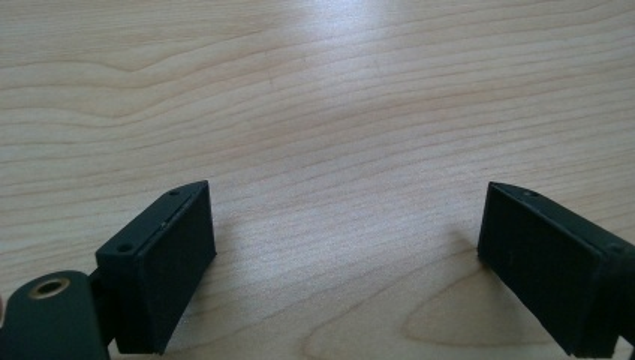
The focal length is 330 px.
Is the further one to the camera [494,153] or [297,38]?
[297,38]

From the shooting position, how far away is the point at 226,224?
0.106 m

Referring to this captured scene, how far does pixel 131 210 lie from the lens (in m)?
0.108

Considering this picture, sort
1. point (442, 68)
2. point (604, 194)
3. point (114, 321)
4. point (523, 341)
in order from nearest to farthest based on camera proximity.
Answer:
point (114, 321) → point (523, 341) → point (604, 194) → point (442, 68)

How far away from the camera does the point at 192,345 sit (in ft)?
0.293

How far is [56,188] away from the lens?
0.369 ft

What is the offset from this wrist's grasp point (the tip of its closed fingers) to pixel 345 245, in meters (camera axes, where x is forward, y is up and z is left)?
(-0.010, -0.014, 0.001)

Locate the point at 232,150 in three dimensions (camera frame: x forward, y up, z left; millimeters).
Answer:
(119, 10, 31)

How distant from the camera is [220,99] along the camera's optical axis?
0.430ft

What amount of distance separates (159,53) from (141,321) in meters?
0.123

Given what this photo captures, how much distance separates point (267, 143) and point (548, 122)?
110mm

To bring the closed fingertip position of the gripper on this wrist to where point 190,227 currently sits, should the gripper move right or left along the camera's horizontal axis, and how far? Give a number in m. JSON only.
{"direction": "left", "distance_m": 0.040}

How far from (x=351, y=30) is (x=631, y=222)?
5.07 inches

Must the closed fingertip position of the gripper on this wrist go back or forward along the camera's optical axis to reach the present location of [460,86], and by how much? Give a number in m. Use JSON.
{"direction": "forward", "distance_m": 0.022}

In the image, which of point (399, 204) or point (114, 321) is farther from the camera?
point (399, 204)

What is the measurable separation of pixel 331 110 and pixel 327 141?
0.015 metres

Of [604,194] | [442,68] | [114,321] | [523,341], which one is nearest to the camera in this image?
[114,321]

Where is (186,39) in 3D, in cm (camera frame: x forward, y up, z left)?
(14.8, 6.4, 5.9)

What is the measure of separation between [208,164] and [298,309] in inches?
2.34

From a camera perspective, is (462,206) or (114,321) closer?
(114,321)

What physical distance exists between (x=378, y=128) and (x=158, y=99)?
0.089 meters

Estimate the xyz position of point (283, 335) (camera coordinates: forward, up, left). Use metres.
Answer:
(0.091, -0.044, 0.009)

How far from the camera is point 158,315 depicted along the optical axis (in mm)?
64

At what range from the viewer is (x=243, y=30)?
0.151m

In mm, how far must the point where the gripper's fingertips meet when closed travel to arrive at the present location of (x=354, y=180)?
7

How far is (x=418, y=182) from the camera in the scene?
113 mm

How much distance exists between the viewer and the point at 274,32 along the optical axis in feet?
0.492
